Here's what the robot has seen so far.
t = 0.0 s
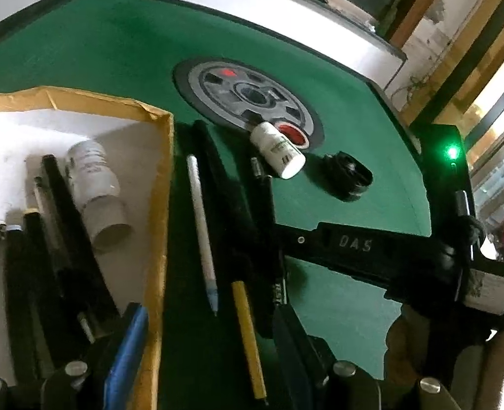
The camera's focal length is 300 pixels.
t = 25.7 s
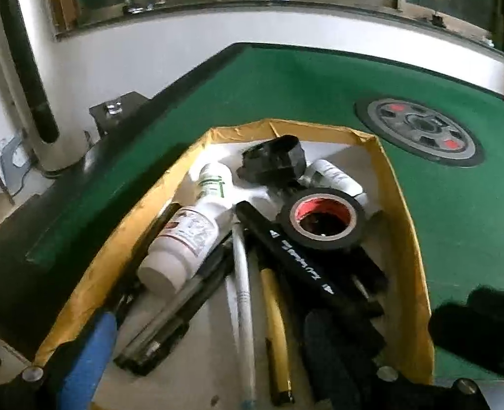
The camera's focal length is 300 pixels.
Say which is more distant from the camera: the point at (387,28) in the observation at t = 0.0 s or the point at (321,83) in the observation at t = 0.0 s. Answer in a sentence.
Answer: The point at (387,28) in the observation at t = 0.0 s sits farther back.
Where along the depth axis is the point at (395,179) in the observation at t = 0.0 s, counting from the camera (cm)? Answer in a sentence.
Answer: Its depth is about 46.7 centimetres.
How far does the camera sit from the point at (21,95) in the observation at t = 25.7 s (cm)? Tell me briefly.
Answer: Around 128.5 centimetres.
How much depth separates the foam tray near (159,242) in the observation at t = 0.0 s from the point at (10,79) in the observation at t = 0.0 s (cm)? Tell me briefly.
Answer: by 9.1 centimetres
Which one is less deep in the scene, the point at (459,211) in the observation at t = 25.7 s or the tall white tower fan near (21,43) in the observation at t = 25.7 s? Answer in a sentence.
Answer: It's the point at (459,211) in the observation at t = 25.7 s.
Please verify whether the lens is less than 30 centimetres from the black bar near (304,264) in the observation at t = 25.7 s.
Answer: yes
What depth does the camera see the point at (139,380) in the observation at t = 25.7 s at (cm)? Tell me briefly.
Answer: Roughly 14.0 centimetres from the viewpoint.
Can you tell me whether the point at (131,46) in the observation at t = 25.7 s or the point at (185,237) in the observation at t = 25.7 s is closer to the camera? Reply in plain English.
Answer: The point at (185,237) in the observation at t = 25.7 s, it seems.
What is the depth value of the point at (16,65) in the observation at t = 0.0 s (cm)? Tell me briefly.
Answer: Looks like 26.4 centimetres.
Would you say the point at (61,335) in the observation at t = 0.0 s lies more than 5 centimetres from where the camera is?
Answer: yes
